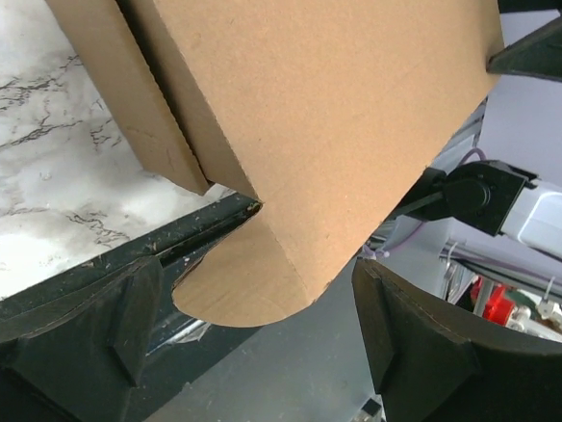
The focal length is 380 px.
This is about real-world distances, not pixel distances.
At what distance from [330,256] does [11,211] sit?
0.530 ft

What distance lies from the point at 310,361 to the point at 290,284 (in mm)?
350

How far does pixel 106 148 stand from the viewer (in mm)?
210

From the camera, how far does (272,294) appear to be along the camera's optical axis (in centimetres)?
17.5

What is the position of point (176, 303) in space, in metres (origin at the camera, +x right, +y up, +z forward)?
(-0.045, -0.040, 0.162)

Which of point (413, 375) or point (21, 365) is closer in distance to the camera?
point (21, 365)

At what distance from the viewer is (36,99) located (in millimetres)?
178

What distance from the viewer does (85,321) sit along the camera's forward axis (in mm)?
89

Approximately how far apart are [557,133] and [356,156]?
0.57 metres

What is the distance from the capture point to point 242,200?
0.30m

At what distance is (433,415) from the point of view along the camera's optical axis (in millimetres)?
79

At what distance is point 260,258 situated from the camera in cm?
16.8

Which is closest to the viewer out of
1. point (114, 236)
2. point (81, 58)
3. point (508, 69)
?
point (81, 58)

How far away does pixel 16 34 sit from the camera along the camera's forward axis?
0.543 ft

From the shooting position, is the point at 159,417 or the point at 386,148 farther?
the point at 159,417

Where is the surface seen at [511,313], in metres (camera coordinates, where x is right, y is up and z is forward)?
(0.795, -0.354, 1.296)

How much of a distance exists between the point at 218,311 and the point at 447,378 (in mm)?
113

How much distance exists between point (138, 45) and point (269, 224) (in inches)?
3.37

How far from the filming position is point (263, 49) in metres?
0.14

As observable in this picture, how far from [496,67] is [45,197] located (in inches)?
12.01

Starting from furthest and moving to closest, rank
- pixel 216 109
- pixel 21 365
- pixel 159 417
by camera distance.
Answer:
pixel 159 417
pixel 216 109
pixel 21 365

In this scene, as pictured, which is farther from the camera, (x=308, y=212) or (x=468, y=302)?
(x=468, y=302)

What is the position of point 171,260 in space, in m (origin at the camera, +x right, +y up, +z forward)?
(-0.080, -0.036, 0.274)
